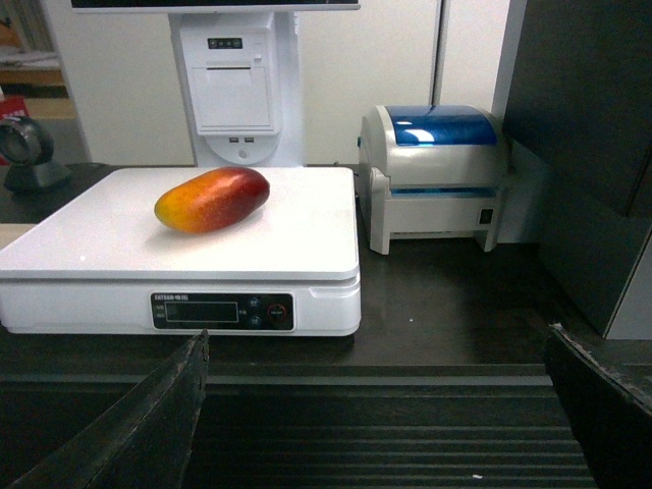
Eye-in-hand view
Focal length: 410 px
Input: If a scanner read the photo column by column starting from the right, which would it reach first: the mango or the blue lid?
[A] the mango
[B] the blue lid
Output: [B]
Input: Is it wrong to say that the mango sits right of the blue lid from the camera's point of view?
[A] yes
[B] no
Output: [A]
